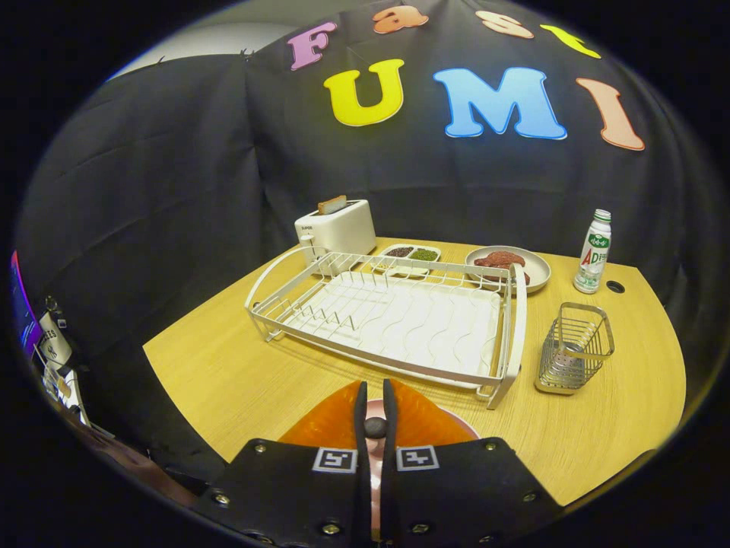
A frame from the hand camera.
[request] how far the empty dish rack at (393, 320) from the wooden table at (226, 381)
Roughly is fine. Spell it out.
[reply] Twelve inches.
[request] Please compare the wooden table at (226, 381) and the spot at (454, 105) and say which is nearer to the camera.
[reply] The wooden table at (226, 381).
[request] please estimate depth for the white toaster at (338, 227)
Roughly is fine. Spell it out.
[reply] Twenty-two inches.
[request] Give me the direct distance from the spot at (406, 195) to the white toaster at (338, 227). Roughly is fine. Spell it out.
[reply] Twelve inches.
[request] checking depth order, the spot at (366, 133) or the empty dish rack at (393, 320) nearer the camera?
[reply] The empty dish rack at (393, 320).
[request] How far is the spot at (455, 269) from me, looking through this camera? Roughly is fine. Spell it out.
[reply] Seventeen inches.
